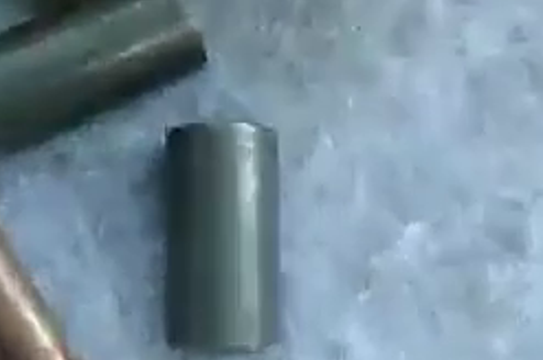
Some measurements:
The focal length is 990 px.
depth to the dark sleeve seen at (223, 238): 155mm.
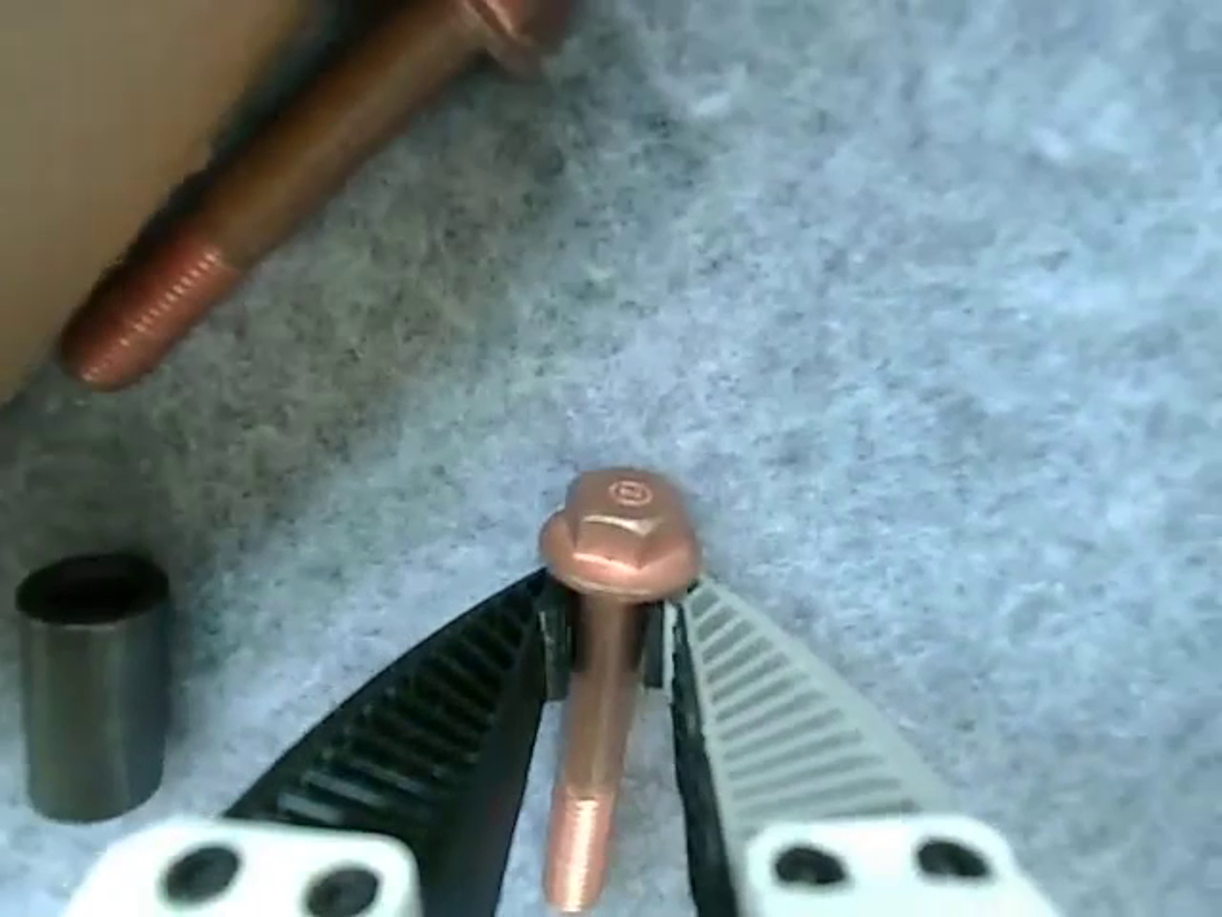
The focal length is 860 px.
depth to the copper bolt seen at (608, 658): 113mm.
